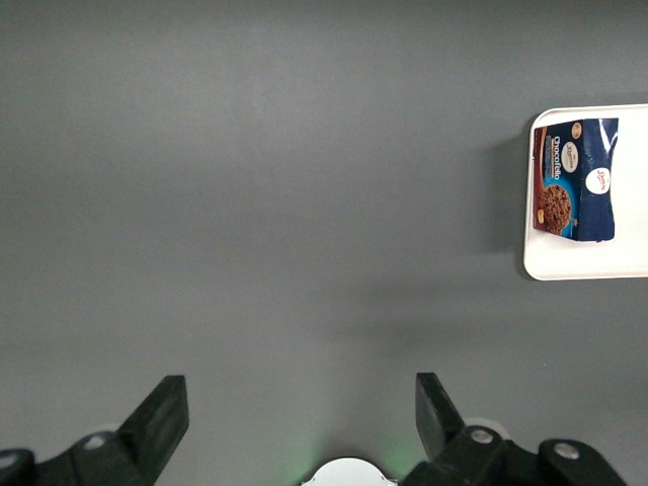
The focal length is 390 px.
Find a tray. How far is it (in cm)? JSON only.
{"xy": [608, 258], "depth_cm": 63.0}
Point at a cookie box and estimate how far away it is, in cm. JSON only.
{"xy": [576, 181], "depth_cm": 50.8}
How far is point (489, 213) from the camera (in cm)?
62.5
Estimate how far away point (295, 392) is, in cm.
69.8
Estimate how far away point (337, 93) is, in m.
0.60
